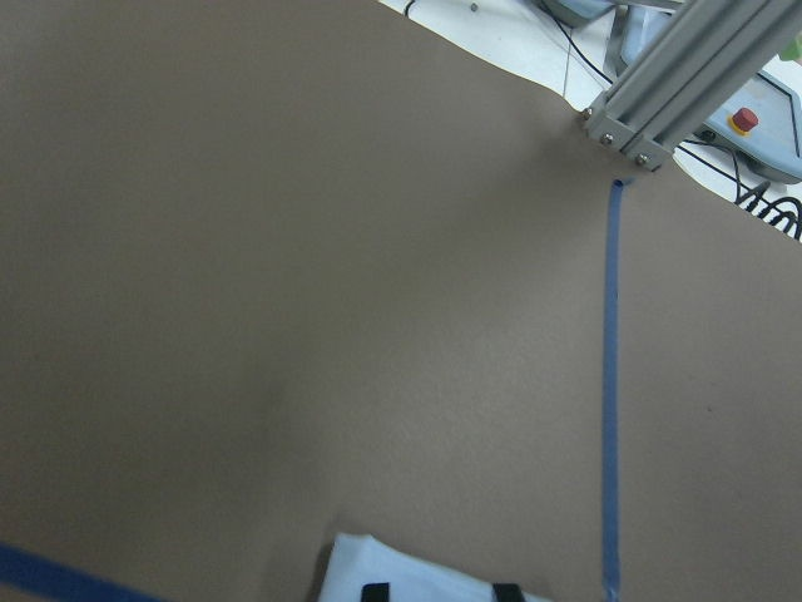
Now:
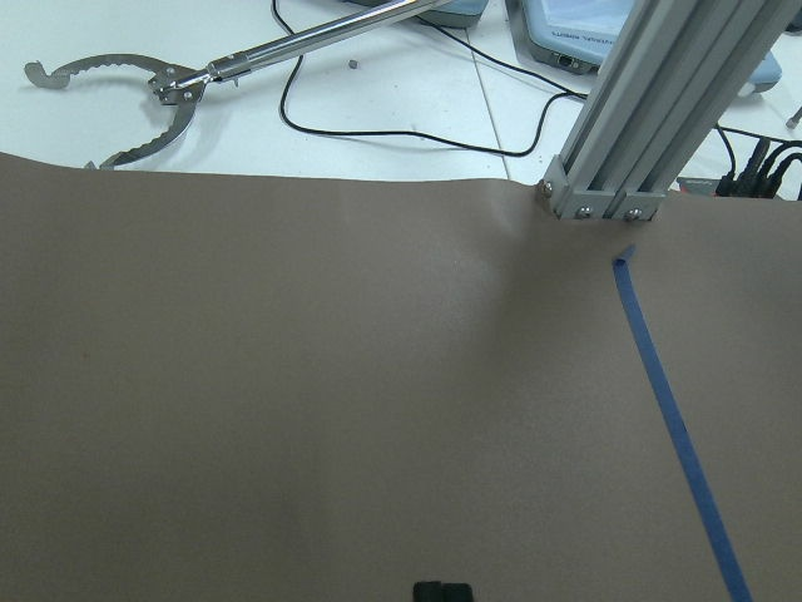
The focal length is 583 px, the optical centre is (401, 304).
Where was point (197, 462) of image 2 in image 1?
[280, 133]
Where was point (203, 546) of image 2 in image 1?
[267, 175]
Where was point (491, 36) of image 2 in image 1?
[590, 43]
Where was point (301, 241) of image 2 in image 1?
[399, 57]
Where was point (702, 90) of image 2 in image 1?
[724, 65]
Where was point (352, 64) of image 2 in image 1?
[473, 7]
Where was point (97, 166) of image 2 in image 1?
out of view
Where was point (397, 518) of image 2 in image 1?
[397, 230]
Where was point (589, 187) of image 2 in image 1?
[618, 118]
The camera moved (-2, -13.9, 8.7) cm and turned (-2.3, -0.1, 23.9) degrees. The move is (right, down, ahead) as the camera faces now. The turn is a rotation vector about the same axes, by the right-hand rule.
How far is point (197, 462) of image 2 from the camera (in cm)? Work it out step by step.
Same point in image 1: (280, 133)
Lens distortion: small
Without the rotation = (280, 133) rotated by (2.3, 0.1, -23.9) degrees = (215, 173)
Disparity in y = 173 - 462 = -289 px
Pixels from centre = 173 - 304 = -131 px
Depth = (focal length × move down - pixels from centre × move ahead) / disparity = (583 × (-13.9) - (-131) × 8.7) / (-289) = (-8103.7 - (-1139.7)) / (-289) = -6964 / (-289) = 24.1 cm
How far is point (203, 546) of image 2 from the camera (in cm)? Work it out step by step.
Same point in image 1: (267, 175)
Lens distortion: small
Without the rotation = (267, 175) rotated by (2.3, 0.1, -23.9) degrees = (221, 217)
Disparity in y = 217 - 546 = -329 px
Pixels from centre = 217 - 304 = -87 px
Depth = (focal length × move down - pixels from centre × move ahead) / disparity = (583 × (-13.9) - (-87) × 8.7) / (-329) = (-8103.7 - (-756.9)) / (-329) = -7346.8 / (-329) = 22.3 cm
